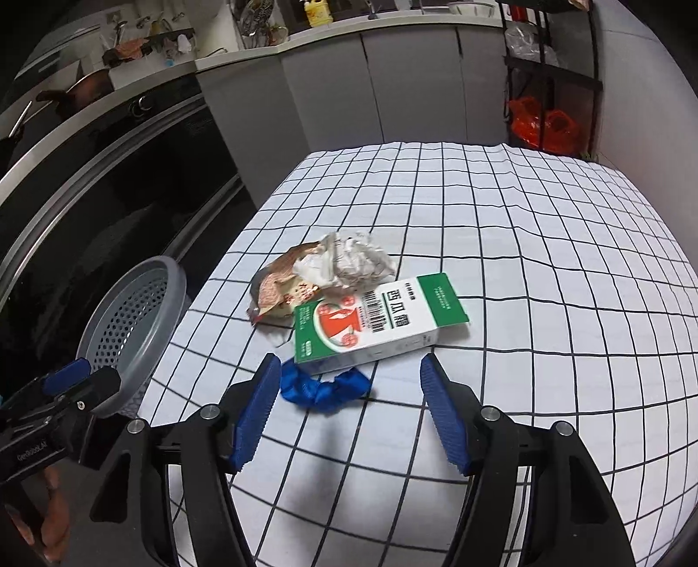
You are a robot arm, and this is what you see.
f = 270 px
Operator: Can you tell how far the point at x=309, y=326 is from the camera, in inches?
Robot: 7.3 in
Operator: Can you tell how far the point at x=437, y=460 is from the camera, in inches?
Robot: 5.0 in
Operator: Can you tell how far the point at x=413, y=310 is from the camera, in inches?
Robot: 6.9 in
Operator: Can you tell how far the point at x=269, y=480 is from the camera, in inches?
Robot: 5.4 in
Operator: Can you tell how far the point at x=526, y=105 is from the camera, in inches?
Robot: 21.2 in
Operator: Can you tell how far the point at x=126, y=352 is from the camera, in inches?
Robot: 13.9 in
